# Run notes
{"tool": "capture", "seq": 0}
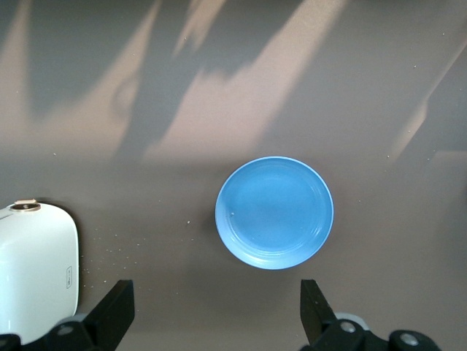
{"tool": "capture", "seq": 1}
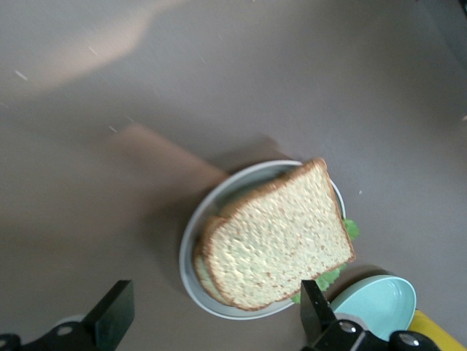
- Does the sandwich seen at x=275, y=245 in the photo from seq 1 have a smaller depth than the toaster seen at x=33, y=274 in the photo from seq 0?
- yes
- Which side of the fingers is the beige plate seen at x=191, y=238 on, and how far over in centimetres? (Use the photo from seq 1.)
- 3.5 centimeters left
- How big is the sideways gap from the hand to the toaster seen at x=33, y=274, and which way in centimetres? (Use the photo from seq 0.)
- 27.1 centimeters left
